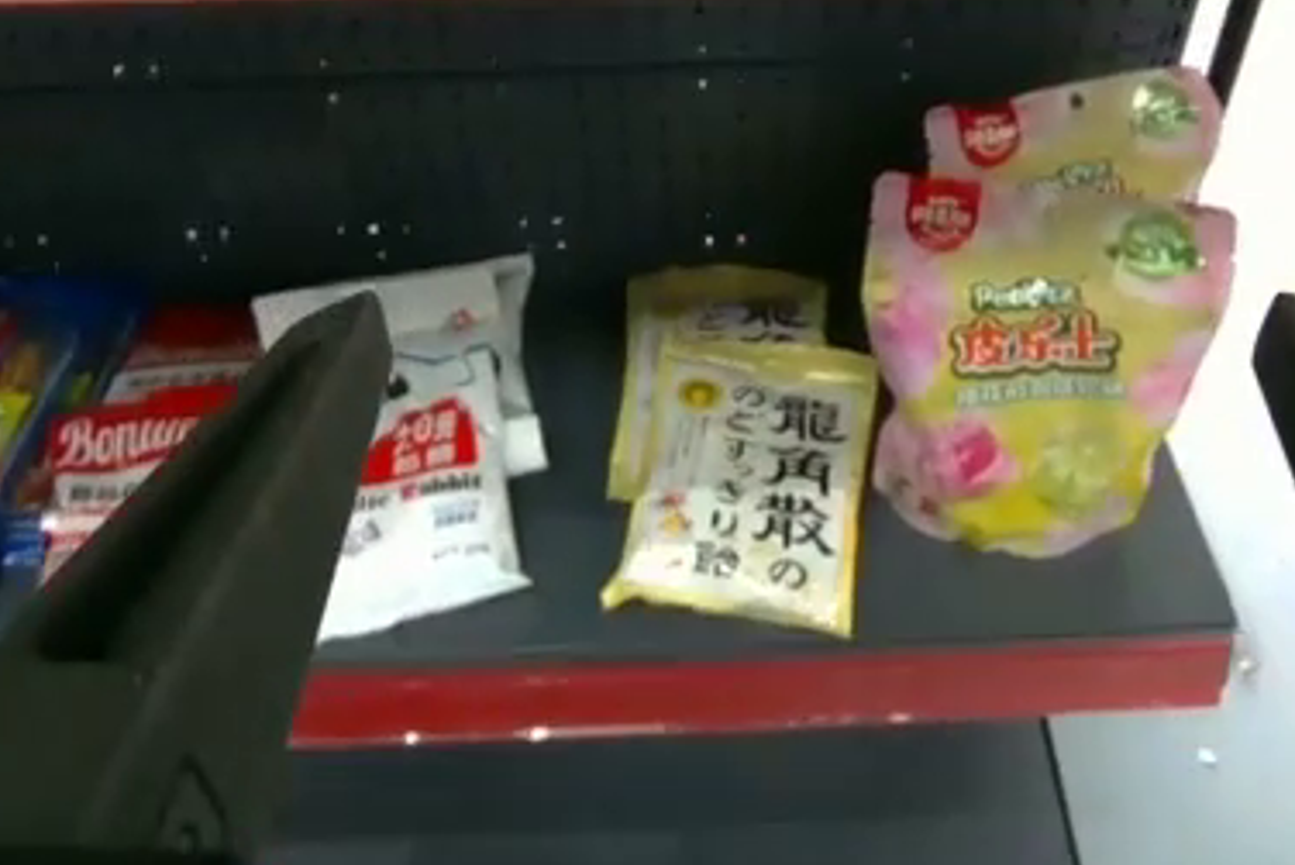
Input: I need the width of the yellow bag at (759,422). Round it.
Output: About 5 inches, judging by the image.
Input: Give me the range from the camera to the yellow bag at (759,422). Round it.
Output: The camera is 26 inches from the yellow bag at (759,422).
